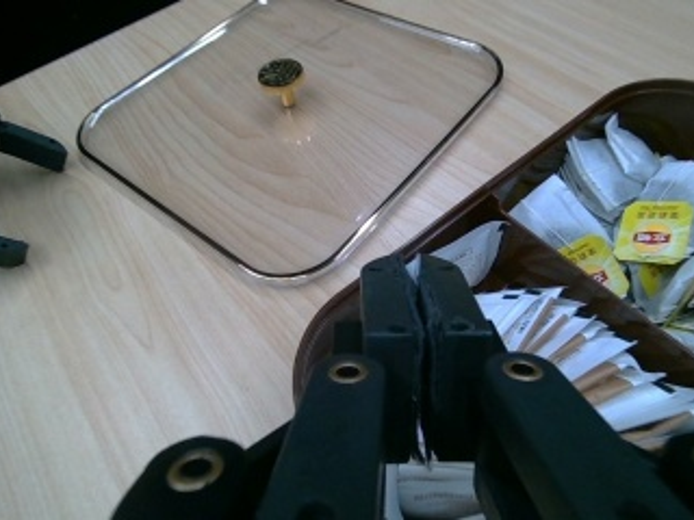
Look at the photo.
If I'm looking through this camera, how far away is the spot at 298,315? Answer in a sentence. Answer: The camera is separated from the spot at 298,315 by 257 mm.
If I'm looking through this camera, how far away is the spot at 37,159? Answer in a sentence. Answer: The camera is separated from the spot at 37,159 by 334 mm.
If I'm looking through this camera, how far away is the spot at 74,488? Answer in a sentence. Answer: The camera is separated from the spot at 74,488 by 223 mm.
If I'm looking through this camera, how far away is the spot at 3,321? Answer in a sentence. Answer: The camera is separated from the spot at 3,321 by 280 mm.
